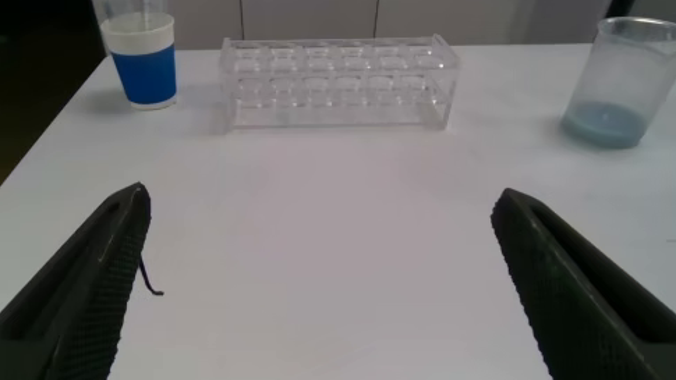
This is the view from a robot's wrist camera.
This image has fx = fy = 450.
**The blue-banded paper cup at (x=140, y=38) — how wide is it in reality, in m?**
roughly 0.063 metres

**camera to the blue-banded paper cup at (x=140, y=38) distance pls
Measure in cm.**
roughly 46.6 centimetres

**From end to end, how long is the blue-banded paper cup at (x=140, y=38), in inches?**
roughly 4.1 inches

